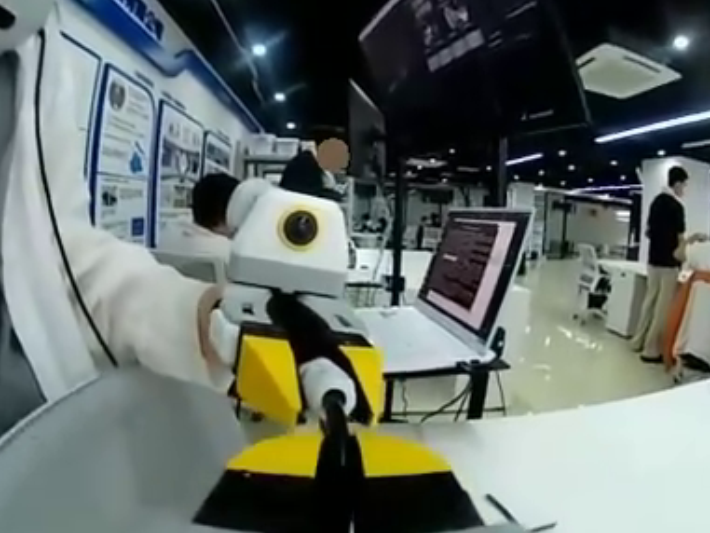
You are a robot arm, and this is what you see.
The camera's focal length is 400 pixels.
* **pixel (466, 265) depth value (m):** 0.729
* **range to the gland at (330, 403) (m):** 0.133
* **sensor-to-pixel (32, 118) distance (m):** 0.226
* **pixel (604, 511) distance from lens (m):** 0.371
